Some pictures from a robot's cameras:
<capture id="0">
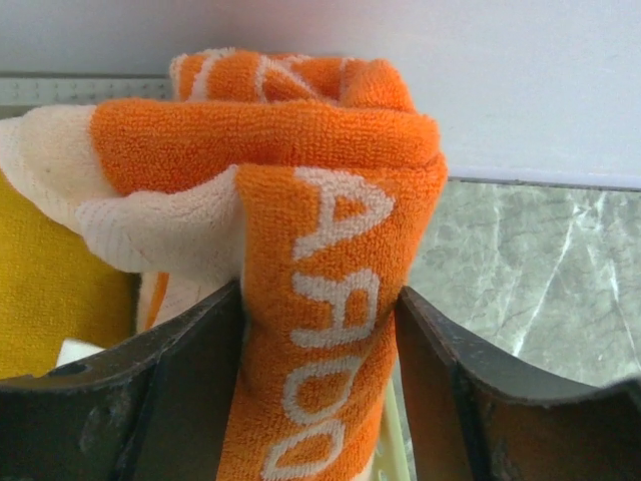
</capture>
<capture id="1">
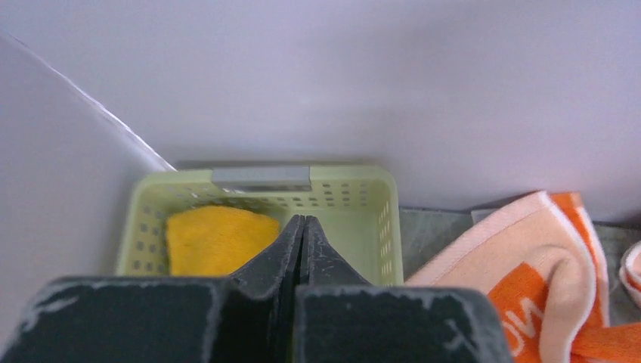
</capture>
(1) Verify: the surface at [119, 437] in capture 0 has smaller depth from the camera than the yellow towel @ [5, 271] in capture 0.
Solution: Yes
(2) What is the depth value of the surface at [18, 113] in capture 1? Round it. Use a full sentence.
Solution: Relative to the camera, the surface at [18, 113] in capture 1 sits at a depth of 0.19 m.
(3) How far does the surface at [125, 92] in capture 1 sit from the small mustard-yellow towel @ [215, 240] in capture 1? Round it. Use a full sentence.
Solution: Between the small mustard-yellow towel @ [215, 240] in capture 1 and the surface at [125, 92] in capture 1, the distance is 0.13 m.
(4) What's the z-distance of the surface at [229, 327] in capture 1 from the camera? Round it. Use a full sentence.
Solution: The scene depth at the surface at [229, 327] in capture 1 is 0.04 m.
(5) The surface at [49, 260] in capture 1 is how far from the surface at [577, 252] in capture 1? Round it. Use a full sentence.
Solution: Measured point to point, the surface at [577, 252] in capture 1 and the surface at [49, 260] in capture 1 are 0.39 m apart.
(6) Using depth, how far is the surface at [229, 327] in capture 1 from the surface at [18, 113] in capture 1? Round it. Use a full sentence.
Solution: The Euclidean distance from the surface at [229, 327] in capture 1 to the surface at [18, 113] in capture 1 measures 0.23 m.
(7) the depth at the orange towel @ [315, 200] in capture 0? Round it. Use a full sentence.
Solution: The camera is separated from the orange towel @ [315, 200] in capture 0 by 0.11 m.
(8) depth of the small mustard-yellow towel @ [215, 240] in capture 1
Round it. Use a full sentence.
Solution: Measured from the camera, the small mustard-yellow towel @ [215, 240] in capture 1 is 0.28 m away.
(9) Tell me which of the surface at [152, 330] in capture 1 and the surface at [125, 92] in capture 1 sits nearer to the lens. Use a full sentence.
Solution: Of the two, the surface at [152, 330] in capture 1 and the surface at [125, 92] in capture 1, the one nearest the camera is the surface at [152, 330] in capture 1.
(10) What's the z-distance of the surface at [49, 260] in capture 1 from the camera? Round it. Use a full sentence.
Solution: The distance from the camera to the surface at [49, 260] in capture 1 is 0.22 m.
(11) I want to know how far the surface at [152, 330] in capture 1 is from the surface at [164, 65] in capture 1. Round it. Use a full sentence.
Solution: Between the surface at [152, 330] in capture 1 and the surface at [164, 65] in capture 1, the distance is 0.19 m.
